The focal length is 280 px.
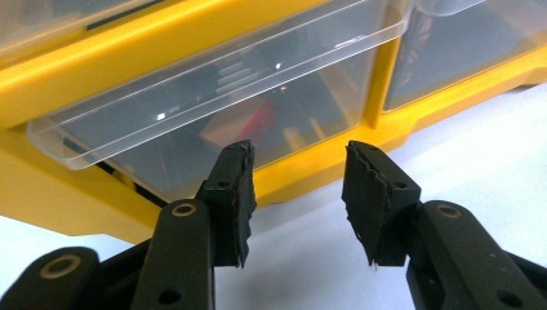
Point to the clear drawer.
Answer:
[245,97]

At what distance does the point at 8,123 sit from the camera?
69 millimetres

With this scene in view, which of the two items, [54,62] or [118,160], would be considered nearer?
[54,62]

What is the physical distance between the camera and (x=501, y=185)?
14.8 cm

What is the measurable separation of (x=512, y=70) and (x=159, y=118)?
18.6cm

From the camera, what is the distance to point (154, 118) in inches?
3.29

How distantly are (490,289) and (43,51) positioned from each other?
10.4 centimetres

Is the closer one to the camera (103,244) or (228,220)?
(228,220)

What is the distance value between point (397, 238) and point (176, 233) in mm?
59

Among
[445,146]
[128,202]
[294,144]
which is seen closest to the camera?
[128,202]

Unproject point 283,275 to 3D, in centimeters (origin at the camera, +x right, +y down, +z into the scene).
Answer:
(0.5, 6.1, 14.2)

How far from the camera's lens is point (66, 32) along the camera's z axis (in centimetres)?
6.4

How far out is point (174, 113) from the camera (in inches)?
3.30

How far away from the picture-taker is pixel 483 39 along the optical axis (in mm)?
128

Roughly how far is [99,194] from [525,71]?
21.7cm

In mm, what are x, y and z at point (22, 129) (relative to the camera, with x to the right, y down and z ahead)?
(-66, -7, 73)

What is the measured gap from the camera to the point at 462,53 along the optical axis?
0.13m

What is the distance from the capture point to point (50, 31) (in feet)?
0.21
